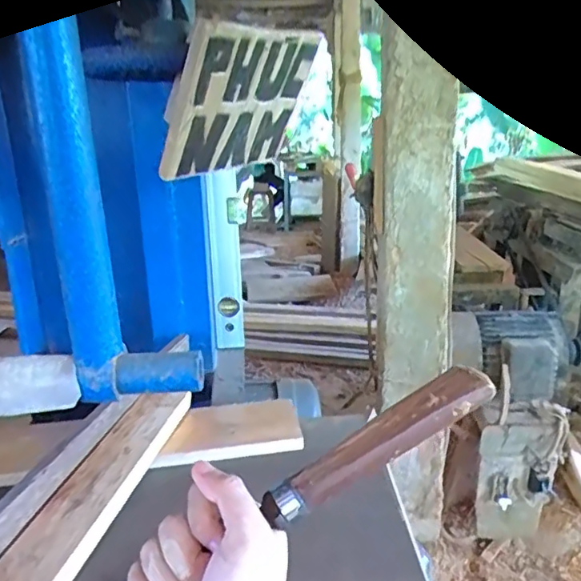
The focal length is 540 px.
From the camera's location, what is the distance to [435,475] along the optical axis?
1.222 m

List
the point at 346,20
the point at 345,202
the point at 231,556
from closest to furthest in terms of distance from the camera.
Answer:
the point at 231,556 → the point at 346,20 → the point at 345,202

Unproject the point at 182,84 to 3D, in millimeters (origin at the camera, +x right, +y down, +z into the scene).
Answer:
(-88, -169, 442)

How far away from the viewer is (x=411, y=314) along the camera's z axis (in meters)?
1.113

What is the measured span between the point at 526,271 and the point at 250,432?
1.243 m

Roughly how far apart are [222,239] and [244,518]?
23.99 inches

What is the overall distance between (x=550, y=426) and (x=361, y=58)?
6.162 feet

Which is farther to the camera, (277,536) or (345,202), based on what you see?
(345,202)

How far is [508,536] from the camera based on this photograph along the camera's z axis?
139.7cm

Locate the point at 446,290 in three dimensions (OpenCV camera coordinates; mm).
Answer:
(318, 1, 1099)

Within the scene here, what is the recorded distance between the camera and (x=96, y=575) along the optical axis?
1.636 feet

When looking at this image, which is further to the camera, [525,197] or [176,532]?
[525,197]

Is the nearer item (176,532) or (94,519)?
(176,532)

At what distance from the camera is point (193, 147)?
0.504m

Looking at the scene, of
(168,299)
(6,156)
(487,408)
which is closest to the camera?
(6,156)

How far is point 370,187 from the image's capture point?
43.00 inches

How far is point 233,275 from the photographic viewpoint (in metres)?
0.923

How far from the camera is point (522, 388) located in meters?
1.224

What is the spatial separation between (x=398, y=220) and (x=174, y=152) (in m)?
0.649

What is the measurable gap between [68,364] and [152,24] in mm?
379

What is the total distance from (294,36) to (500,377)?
0.978m

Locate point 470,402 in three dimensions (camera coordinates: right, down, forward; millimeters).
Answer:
(116, 72, 345)

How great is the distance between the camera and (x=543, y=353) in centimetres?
121.4
